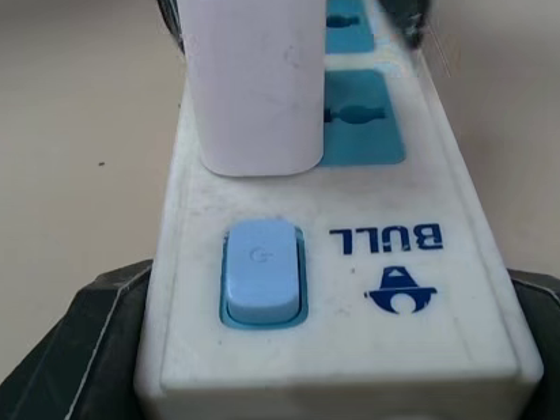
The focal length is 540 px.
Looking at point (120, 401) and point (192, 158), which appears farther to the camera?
point (192, 158)

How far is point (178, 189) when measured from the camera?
92 millimetres

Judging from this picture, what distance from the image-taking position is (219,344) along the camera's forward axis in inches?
2.81

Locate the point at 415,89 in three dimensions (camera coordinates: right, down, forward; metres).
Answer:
(0.028, -0.025, 0.110)

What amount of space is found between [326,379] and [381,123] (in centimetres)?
5.2

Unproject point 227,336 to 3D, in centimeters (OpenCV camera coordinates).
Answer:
(-0.7, 1.7, 7.2)

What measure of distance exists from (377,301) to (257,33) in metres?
0.042

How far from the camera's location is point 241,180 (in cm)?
9.3

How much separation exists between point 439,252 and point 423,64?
0.052 meters

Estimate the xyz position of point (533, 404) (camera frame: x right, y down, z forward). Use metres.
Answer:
(0.035, 0.027, 0.073)

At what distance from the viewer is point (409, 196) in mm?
89

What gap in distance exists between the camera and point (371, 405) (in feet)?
0.231

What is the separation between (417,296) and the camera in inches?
2.98

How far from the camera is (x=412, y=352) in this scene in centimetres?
7.0

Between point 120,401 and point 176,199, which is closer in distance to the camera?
point 120,401

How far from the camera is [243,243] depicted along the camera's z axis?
0.080 metres

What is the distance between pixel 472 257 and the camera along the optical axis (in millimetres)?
81

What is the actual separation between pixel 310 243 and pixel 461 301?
2.4 centimetres

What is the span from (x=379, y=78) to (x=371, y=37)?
18mm

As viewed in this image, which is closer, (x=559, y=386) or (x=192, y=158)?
(x=559, y=386)

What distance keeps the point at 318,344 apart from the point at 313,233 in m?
0.020
